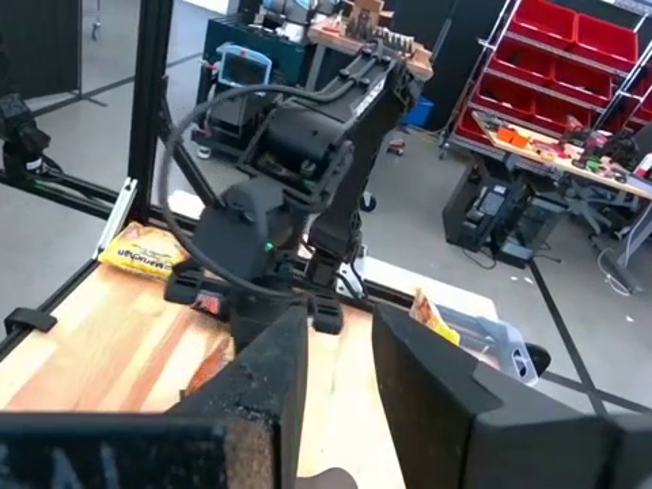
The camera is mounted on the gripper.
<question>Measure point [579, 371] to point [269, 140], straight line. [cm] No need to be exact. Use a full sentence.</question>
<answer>The actual distance between point [579, 371] and point [269, 140] is close to 250 cm.</answer>
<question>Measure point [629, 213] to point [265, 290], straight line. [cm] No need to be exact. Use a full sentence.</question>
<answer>The actual distance between point [629, 213] and point [265, 290] is close to 444 cm.</answer>
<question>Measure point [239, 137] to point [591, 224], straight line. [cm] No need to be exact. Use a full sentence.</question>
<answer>The actual distance between point [239, 137] and point [591, 224] is close to 312 cm.</answer>
